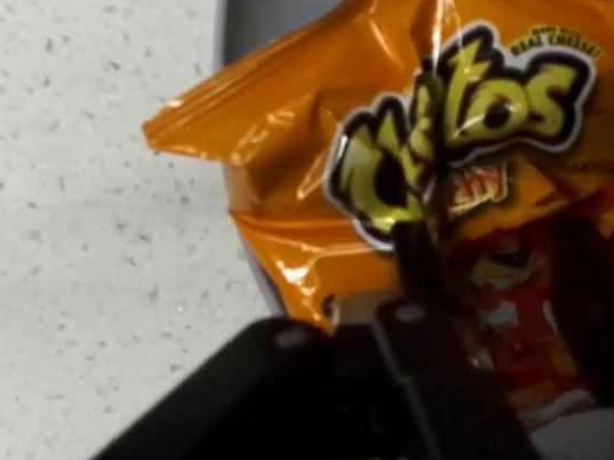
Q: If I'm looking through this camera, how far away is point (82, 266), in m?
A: Around 0.223 meters.
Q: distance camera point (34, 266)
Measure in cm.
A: Around 22.4 centimeters.
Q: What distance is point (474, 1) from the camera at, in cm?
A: Around 14.4 centimeters.
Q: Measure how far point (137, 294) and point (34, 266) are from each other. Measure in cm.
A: Around 2.8 centimeters.
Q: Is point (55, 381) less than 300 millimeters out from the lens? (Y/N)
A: Y.
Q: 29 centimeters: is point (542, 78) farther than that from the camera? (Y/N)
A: N.
